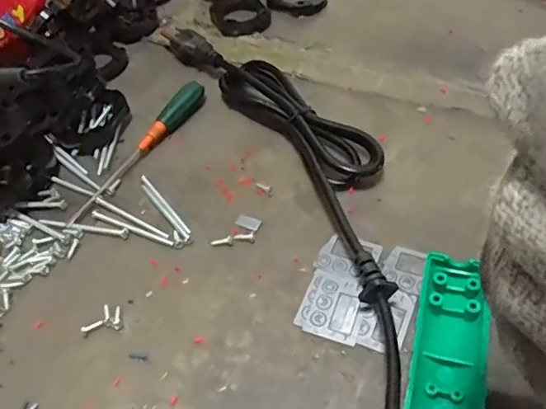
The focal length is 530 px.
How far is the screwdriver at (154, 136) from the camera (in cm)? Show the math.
Edges: (68, 221), (204, 86)
Physical size parallel to the image plane ≈ 13.6 cm
Size in pixels = √((204 - 68)² + (221 - 86)²) = 192 px
Distance = focal length × physical size / size in pixels = 530 × 13.6 / 192 = 37.5 cm
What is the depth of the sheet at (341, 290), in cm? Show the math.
Edges: (307, 286), (414, 314)
Physical size parallel to the image plane ≈ 6.2 cm
Size in pixels = √((414 - 307)² + (314 - 286)²) = 111 px
Distance = focal length × physical size / size in pixels = 530 × 6.2 / 111 = 29.6 cm
